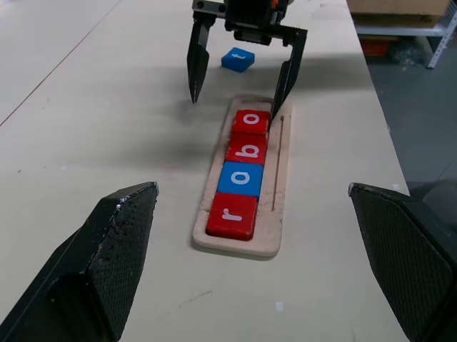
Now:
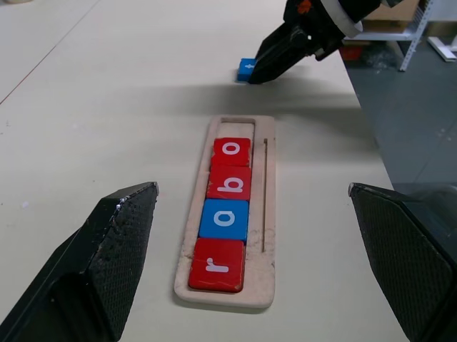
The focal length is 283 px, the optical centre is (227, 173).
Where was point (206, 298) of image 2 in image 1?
[220, 244]
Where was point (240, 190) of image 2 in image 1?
[256, 156]
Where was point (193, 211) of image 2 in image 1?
[212, 173]
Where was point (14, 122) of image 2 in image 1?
[55, 92]
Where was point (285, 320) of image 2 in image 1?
[289, 266]
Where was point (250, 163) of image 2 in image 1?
[267, 134]
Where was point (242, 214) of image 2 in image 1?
[256, 176]
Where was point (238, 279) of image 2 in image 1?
[250, 227]
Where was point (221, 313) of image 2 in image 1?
[232, 257]
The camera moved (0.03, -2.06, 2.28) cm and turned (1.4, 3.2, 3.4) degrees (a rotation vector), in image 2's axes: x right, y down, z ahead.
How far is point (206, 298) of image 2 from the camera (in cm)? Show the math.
Match in image 1: (220, 244)
Lens distortion: small
With the camera's turn undone = (220, 244) rotated by (-1.4, -3.2, -3.4) degrees = (209, 252)
Parallax in y = 252 - 298 = -46 px
Pixels from centre = 252 - 173 = 79 px
Depth = (focal length * move down - pixels from centre * move ahead) / parallax = (283 * (-2.06) - 79 * 2.28) / (-46) = (-582.98 - 180.12) / (-46) = -763.1 / (-46) = 16.6 cm
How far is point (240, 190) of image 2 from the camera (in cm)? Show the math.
Match in image 1: (256, 156)
Lens distortion: small
With the camera's turn undone = (256, 156) rotated by (-1.4, -3.2, -3.4) degrees = (239, 162)
Parallax in y = 162 - 190 = -28 px
Pixels from centre = 162 - 173 = -11 px
Depth = (focal length * move down - pixels from centre * move ahead) / parallax = (283 * (-2.06) - (-11) * 2.28) / (-28) = (-582.98 - (-25.08)) / (-28) = -557.9 / (-28) = 19.9 cm
